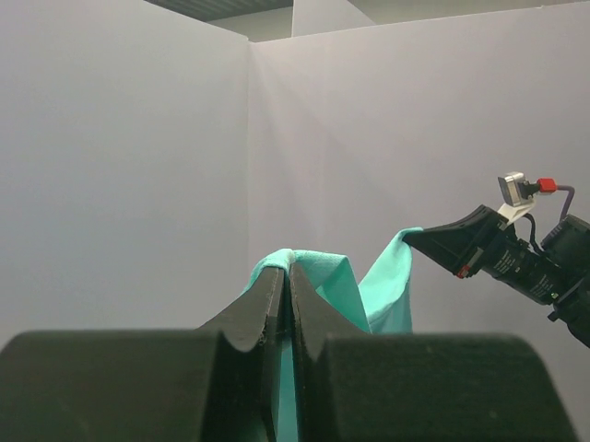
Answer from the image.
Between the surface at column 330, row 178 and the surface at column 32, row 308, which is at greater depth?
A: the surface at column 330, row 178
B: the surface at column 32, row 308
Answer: A
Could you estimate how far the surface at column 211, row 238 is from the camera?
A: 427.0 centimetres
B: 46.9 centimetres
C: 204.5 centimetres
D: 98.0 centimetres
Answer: D
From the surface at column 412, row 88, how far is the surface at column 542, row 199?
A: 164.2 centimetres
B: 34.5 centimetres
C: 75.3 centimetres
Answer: B
